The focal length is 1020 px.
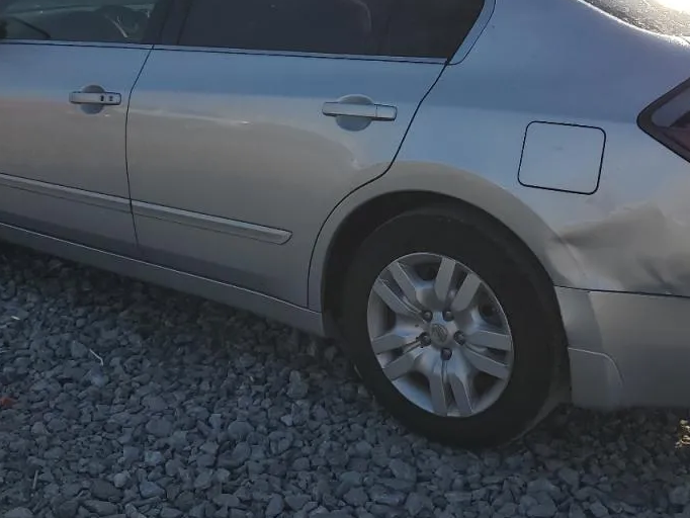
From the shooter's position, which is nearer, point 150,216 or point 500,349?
point 500,349

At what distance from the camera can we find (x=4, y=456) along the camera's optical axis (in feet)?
10.4

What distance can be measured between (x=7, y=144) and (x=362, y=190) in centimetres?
174

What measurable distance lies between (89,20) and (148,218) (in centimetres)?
88

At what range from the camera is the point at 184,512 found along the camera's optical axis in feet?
9.54

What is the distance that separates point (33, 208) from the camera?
404 cm

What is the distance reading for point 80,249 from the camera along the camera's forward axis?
3.98 meters

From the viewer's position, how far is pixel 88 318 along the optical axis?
13.5 feet

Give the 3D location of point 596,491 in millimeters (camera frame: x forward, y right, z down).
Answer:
(2967, 718, 660)

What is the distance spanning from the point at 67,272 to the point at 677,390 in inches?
111

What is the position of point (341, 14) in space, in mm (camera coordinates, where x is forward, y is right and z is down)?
(3207, -12, -783)

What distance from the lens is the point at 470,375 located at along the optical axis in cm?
299

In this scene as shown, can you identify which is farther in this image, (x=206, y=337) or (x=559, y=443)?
(x=206, y=337)

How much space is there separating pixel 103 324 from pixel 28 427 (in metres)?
0.78

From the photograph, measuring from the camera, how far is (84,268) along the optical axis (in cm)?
462

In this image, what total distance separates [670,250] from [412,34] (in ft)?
3.32

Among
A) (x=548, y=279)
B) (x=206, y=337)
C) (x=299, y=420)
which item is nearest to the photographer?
(x=548, y=279)

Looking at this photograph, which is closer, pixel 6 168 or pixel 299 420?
pixel 299 420

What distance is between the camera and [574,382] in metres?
2.83

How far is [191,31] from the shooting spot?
139 inches

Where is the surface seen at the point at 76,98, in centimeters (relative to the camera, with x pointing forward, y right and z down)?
(374, -100, -59)

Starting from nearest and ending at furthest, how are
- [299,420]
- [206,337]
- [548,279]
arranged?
[548,279]
[299,420]
[206,337]

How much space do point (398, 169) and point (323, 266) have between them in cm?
46
